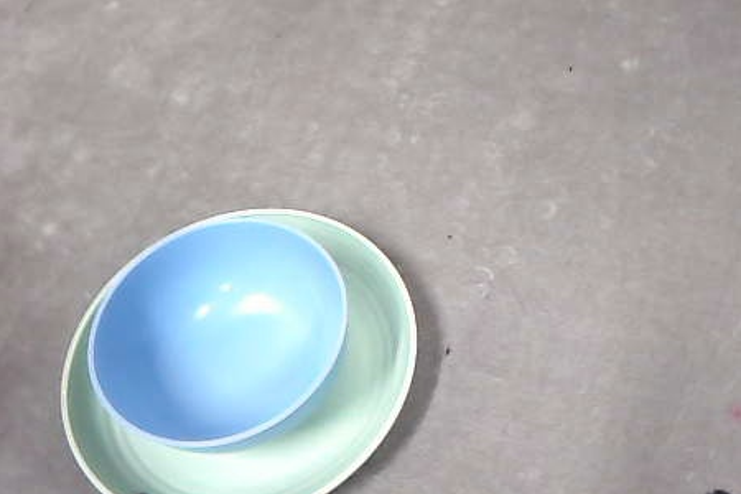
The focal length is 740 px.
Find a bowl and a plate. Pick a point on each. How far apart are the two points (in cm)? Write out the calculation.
Bowl: pixel (221, 330), depth ≈ 45.1 cm
Plate: pixel (369, 391), depth ≈ 42.3 cm
Difference across the image ≈ 9.9 cm
Depth difference = 45.1 - 42.3 = 2.8 cm
Total distance = sqrt(difference across the image^2 + depth difference^2) = sqrt(9.9^2 + 2.8^2) = 10.3 cm
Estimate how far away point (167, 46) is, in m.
0.585
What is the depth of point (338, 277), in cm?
39.5
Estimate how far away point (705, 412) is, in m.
0.395
